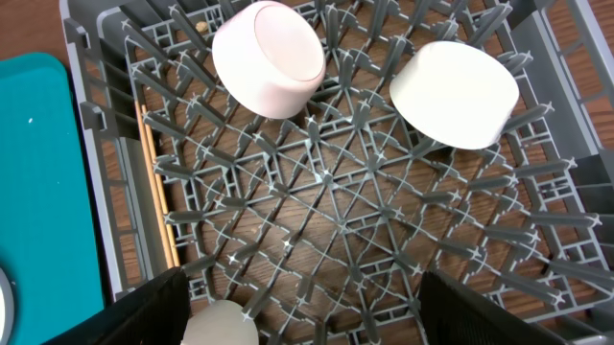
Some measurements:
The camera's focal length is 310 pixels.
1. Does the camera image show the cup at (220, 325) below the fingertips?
Yep.
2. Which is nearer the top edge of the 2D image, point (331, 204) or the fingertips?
Point (331, 204) is closer to the top edge than the fingertips.
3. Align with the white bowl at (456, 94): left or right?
That's right.
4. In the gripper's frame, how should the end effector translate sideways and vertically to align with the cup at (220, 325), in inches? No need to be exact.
The gripper should go 3in left and 7in down.
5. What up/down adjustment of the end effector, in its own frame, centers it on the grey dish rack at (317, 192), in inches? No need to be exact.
The gripper should go 4in down.
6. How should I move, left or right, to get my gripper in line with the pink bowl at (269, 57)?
Looks like left.
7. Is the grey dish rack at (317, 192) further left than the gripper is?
Nope
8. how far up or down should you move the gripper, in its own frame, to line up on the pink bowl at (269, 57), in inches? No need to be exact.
You'd move 2in up.
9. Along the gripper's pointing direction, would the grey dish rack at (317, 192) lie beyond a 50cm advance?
Nope
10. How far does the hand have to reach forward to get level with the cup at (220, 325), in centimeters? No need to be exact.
Close to 13cm.
